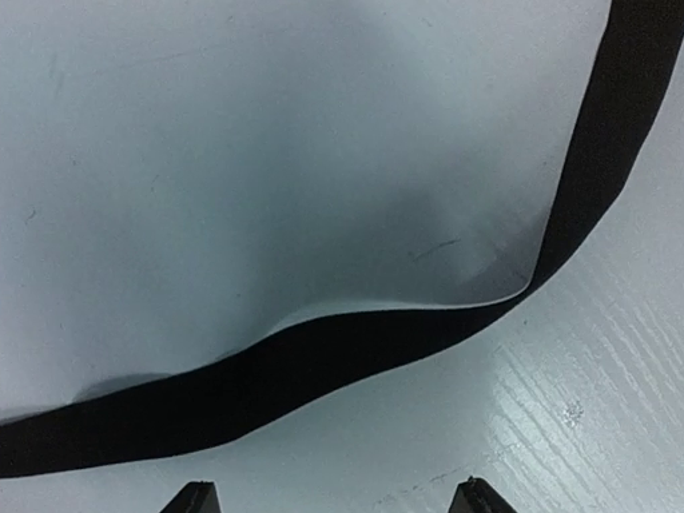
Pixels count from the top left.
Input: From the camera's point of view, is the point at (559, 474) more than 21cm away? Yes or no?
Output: no
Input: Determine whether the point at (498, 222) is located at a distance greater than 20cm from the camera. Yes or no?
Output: no
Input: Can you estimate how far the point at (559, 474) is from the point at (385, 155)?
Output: Around 10.7cm.
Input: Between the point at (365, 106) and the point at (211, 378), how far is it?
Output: Estimated: 9.2cm.
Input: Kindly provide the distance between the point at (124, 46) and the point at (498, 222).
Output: Roughly 13.2cm.
